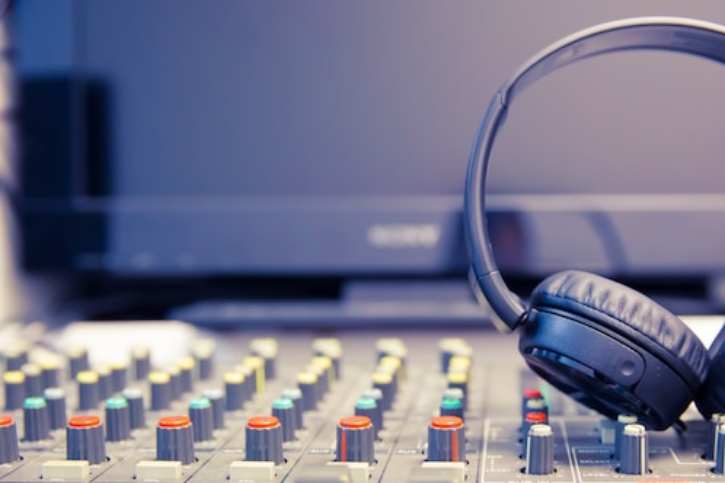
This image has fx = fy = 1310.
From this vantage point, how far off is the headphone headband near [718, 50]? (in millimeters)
about 561 millimeters

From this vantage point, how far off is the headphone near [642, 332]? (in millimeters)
about 500 millimeters

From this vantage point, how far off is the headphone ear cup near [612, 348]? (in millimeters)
about 497 millimeters

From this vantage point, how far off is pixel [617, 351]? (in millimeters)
about 497 millimeters

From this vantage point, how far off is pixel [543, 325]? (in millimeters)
about 511 millimeters

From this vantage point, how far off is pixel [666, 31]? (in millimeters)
about 554 millimeters

